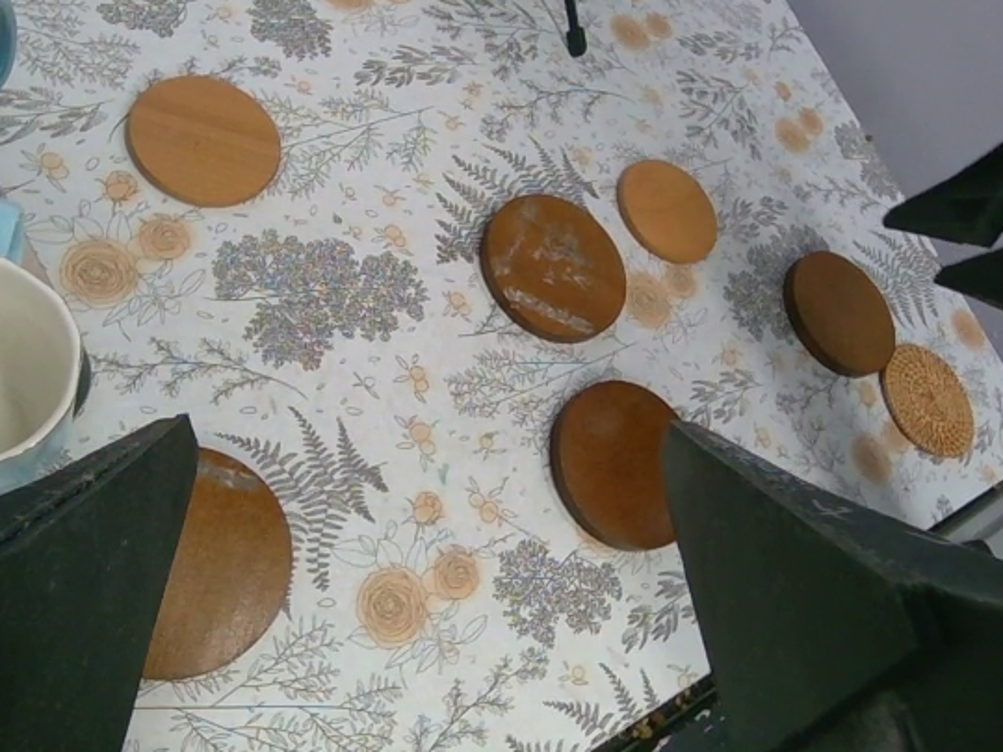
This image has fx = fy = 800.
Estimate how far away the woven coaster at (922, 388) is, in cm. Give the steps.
Physical size ≈ 9.8 cm
Opposite edges: (899, 345), (954, 455)
Size in pixels = sqrt((954 - 899)^2 + (455 - 345)^2) = 123 px
Depth = focal length * physical size / size in pixels = 800 * 9.8 / 123 = 63.7 cm
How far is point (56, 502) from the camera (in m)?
0.098
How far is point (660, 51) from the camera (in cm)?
70.0
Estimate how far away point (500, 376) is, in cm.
50.4
